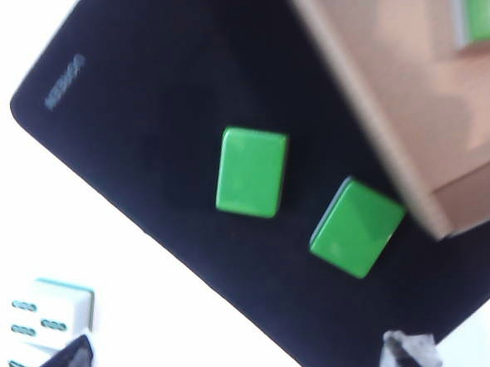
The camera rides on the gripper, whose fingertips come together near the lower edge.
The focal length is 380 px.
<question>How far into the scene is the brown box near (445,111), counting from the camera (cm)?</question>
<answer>Approximately 20.1 cm.</answer>
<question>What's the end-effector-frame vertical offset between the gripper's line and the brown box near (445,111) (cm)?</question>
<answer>2.3 cm up.</answer>
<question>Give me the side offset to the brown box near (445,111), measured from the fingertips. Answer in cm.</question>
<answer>10.0 cm right.</answer>
